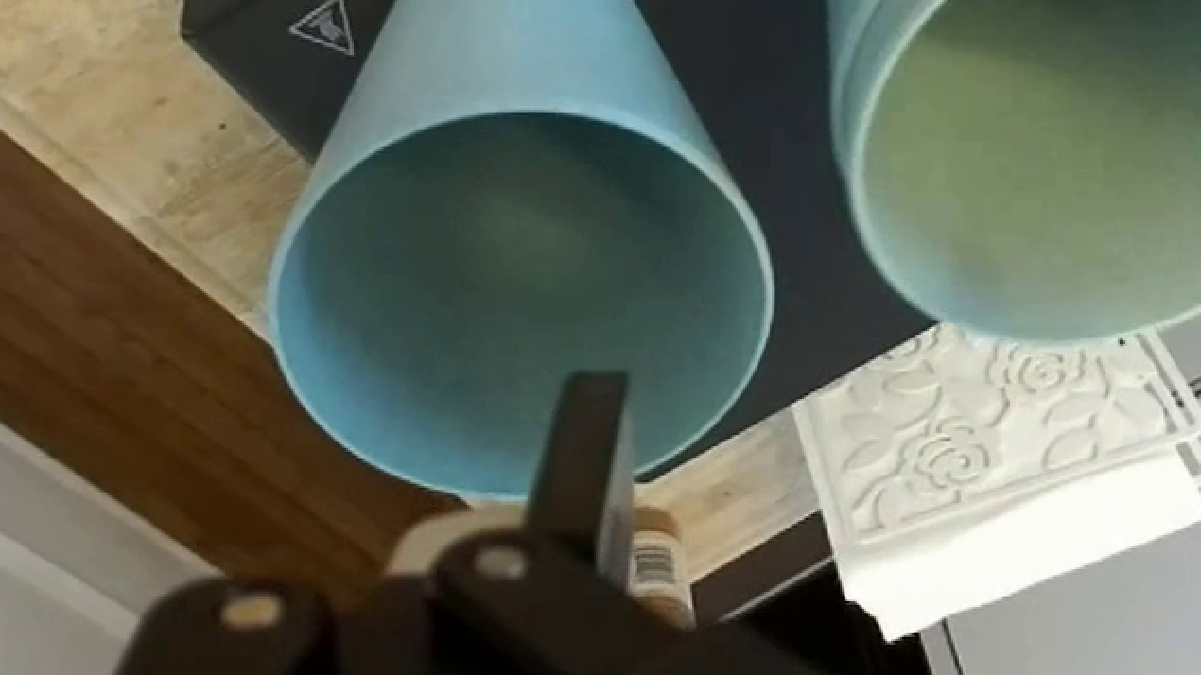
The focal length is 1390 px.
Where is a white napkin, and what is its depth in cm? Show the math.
Pixel: (1005, 452)
Opposite edges: (825, 519), (1181, 382)
Apparent size = √((1181 - 825)² + (519 - 382)²) = 381 px
True size ≈ 16.1 cm
Distance = focal length × true size / apparent size = 1390 × 16.1 / 381 = 58.7 cm
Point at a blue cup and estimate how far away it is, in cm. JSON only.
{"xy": [524, 241], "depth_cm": 32.5}
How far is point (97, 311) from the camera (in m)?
1.718
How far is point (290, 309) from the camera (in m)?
0.246
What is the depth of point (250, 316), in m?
0.647
